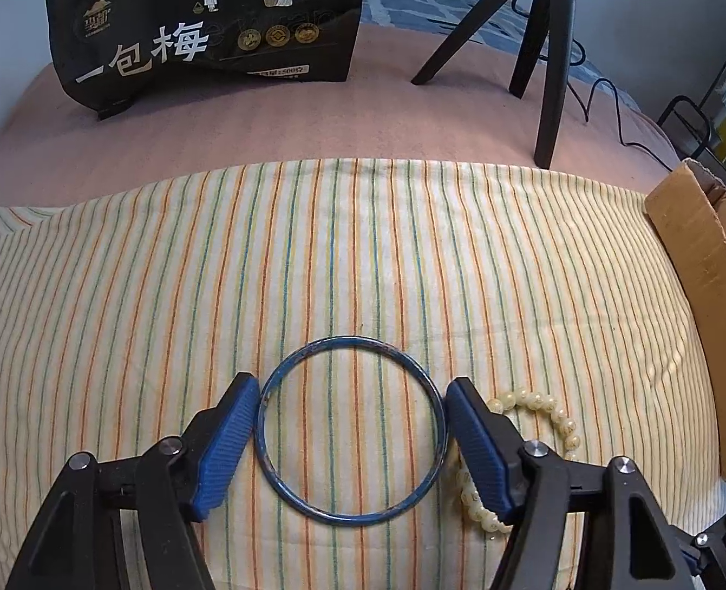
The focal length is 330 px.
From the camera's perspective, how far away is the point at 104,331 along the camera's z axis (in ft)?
0.360

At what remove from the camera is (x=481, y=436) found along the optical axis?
3.25 inches

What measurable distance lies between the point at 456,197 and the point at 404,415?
11.4 centimetres

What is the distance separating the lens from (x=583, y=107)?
27.2 centimetres

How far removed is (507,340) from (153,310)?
0.493 ft

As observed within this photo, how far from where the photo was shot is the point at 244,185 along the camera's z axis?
15.2 centimetres

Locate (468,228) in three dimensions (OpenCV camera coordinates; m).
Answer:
(0.052, -0.033, 0.158)

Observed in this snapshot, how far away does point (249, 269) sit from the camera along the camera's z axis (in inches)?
5.23

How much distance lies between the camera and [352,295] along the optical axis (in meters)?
0.134

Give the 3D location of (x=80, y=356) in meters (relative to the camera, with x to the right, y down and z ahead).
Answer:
(-0.120, 0.027, 0.102)

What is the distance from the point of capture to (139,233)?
13.3 centimetres

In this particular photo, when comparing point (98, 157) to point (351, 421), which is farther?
point (98, 157)

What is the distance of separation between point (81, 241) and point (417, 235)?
0.173 m

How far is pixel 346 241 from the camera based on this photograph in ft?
0.479

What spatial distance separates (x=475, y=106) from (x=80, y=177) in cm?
30.0

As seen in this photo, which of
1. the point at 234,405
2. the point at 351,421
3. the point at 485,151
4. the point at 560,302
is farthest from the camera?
the point at 485,151

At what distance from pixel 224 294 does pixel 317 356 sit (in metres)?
0.045

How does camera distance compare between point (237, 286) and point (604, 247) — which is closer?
point (237, 286)

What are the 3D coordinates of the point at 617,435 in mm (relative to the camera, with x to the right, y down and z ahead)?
(127, 69, 118)

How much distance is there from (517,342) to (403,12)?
0.551 metres

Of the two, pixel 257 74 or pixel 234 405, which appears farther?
pixel 257 74

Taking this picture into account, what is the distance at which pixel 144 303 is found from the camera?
0.119 meters

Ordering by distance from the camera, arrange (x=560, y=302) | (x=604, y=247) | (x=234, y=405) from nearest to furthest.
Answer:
(x=234, y=405)
(x=560, y=302)
(x=604, y=247)
